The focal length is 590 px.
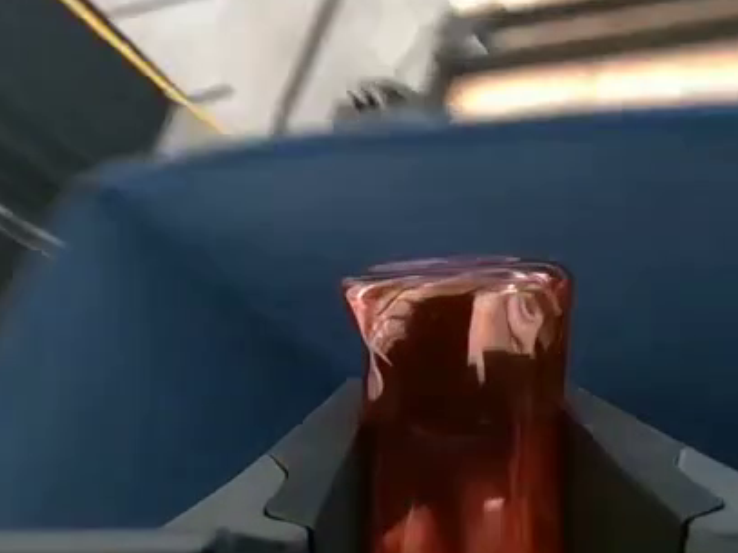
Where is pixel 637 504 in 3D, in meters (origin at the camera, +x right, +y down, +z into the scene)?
(0.031, 0.027, 0.066)

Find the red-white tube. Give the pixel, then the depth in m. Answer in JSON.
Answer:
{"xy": [457, 412], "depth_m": 0.083}

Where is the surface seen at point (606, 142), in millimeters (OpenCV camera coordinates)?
(62, -35, 151)

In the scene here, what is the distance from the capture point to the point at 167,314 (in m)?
0.268

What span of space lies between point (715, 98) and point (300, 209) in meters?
0.136

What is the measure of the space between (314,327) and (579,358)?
0.417 ft

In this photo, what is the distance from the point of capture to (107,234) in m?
0.247

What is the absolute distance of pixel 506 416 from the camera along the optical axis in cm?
8.2

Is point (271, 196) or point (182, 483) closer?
point (271, 196)

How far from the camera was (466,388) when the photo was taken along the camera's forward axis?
0.083 m

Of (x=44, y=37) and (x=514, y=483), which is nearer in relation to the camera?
(x=514, y=483)

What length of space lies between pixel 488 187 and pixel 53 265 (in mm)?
169

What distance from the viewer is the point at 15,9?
1.694 meters

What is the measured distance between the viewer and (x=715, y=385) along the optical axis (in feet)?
0.735

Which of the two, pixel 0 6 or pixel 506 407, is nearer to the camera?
pixel 506 407

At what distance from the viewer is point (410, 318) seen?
8.3 cm

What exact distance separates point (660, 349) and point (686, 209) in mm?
78

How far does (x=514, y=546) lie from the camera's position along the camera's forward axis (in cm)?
8.1
